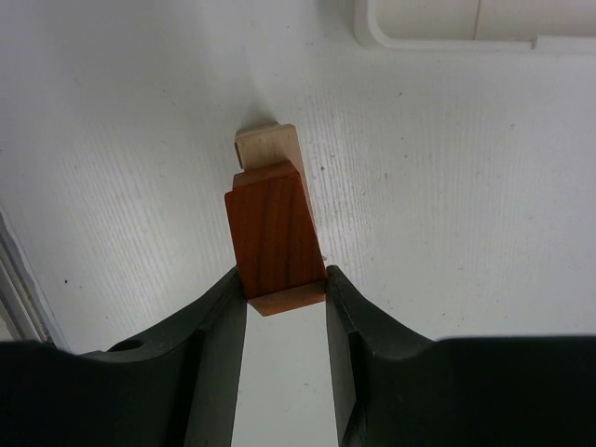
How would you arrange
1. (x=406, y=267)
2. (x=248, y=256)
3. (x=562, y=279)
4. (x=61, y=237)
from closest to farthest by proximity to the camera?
(x=248, y=256), (x=61, y=237), (x=406, y=267), (x=562, y=279)

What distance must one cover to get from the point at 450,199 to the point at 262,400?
0.779 feet

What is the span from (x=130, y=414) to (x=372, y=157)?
239 mm

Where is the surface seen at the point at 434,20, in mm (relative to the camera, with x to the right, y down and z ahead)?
(88, -134, 238)

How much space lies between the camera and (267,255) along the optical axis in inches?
5.40

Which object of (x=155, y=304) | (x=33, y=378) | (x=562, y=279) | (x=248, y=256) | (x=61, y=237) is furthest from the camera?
(x=562, y=279)

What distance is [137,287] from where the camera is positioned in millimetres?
274

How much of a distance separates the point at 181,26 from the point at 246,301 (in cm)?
17.9

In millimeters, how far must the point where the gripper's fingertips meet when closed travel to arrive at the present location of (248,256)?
20

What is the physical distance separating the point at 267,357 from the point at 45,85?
0.829ft

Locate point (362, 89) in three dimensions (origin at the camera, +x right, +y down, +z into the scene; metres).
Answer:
(0.043, -0.092, 0.249)

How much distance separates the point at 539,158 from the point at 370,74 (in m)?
0.155

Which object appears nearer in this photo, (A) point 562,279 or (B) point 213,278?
(B) point 213,278

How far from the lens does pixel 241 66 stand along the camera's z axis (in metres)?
0.233

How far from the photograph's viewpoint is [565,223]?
310 mm

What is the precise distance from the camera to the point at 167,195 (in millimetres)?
254

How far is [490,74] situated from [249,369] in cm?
29.6

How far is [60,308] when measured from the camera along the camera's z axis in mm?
271

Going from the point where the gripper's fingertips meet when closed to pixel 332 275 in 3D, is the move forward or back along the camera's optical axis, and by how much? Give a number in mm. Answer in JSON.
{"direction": "back", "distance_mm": 21}

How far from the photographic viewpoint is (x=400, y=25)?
236mm

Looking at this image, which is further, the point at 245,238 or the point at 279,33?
the point at 279,33

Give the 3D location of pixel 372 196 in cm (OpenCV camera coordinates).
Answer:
(5.5, -2.2, 27.7)

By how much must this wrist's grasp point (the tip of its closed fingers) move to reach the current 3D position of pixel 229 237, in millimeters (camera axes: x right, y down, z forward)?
(-47, -10, 122)

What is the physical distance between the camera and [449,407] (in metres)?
0.034

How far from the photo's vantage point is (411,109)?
0.846ft

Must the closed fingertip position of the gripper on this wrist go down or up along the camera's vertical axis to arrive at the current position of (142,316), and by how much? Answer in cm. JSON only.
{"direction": "down", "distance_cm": 5.1}

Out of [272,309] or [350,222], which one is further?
[350,222]
